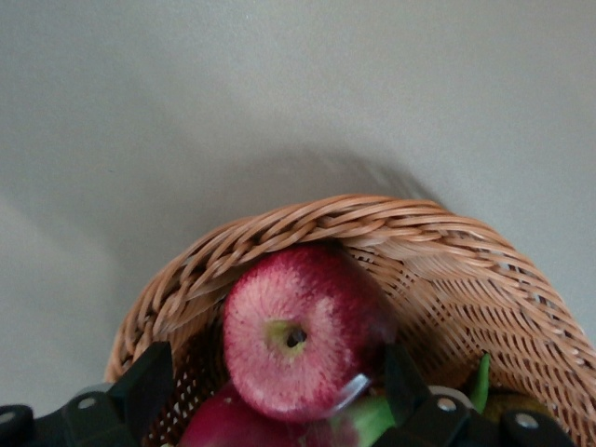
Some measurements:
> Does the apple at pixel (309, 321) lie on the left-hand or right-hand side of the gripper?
Right.
